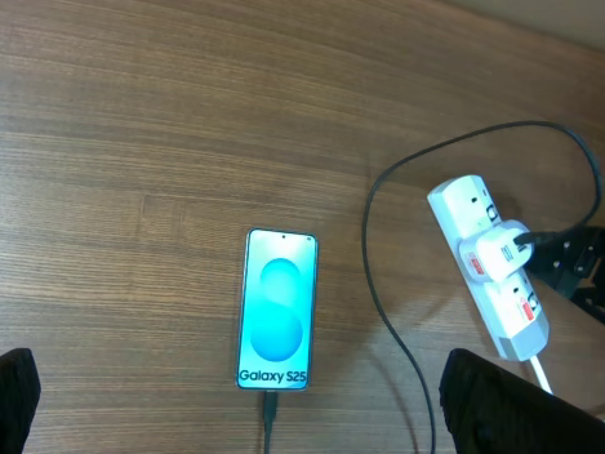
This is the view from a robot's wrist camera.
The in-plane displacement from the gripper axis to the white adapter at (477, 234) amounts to 23.9 centimetres to the right and 12.6 centimetres down.
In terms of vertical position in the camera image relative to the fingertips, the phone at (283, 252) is further up.
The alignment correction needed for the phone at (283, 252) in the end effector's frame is 3.7 centimetres to the right and 12.8 centimetres down.
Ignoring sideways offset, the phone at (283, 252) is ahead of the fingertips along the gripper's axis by 27.6 centimetres.
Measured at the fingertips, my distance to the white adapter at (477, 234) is 41.0 centimetres.
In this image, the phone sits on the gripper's right.
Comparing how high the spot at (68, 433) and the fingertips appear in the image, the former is lower.
